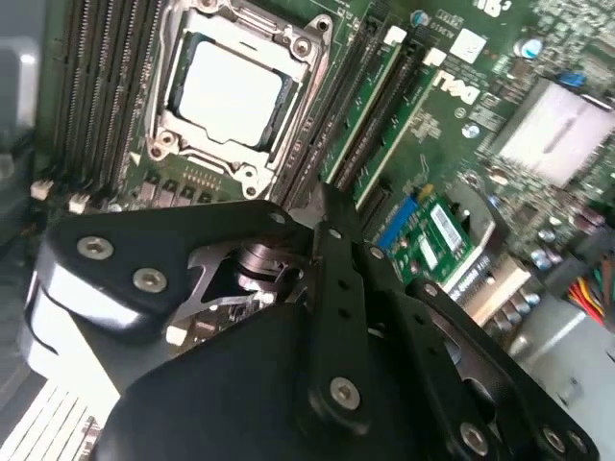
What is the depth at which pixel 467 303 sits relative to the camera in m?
0.259

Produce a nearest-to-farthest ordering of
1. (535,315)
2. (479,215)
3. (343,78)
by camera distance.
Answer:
(479,215), (343,78), (535,315)

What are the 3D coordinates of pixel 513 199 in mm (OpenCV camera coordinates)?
(122, -17, 222)

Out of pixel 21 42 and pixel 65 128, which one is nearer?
pixel 21 42

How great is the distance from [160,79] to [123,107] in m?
0.026

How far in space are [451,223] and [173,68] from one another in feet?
0.497

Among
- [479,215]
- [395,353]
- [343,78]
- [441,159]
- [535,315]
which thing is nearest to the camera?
[395,353]

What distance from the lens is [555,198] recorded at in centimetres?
21.9

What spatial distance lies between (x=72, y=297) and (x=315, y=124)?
0.153 meters

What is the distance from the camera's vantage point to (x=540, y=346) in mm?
249

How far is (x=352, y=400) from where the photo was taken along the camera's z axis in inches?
2.53

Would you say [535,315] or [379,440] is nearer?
[379,440]

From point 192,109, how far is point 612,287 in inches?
9.60

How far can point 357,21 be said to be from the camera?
17.6 centimetres

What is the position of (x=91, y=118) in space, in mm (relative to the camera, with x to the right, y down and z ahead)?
(-114, -58, 200)

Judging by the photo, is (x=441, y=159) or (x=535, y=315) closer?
(x=441, y=159)

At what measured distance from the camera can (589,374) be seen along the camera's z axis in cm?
21.4

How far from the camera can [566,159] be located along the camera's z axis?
19.7 centimetres

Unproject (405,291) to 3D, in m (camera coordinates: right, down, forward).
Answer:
(0.032, 0.020, 0.121)

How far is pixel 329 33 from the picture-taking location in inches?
6.99

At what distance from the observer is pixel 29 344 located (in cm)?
8.3

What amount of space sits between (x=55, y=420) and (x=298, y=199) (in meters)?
0.169

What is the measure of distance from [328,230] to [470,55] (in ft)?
0.405
